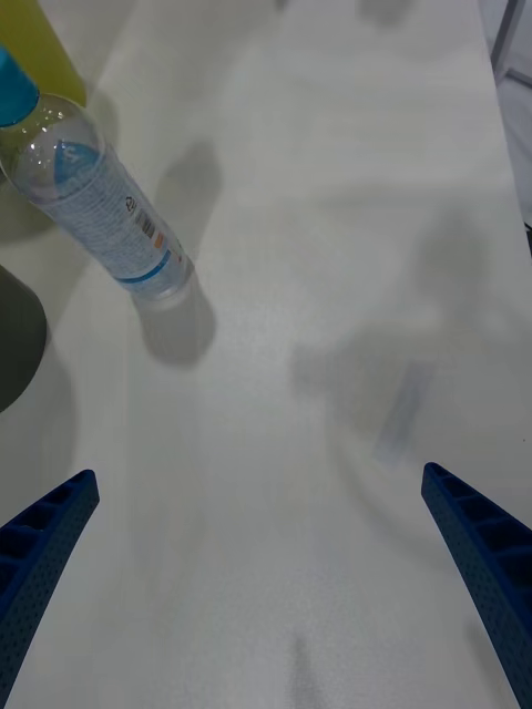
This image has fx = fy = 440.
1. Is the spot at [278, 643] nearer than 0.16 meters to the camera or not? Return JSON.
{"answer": false}
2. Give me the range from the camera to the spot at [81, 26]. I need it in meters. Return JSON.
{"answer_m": 0.538}
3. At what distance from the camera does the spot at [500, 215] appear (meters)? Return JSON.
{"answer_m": 0.351}
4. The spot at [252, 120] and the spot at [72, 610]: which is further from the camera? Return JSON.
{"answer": "spot at [252, 120]"}
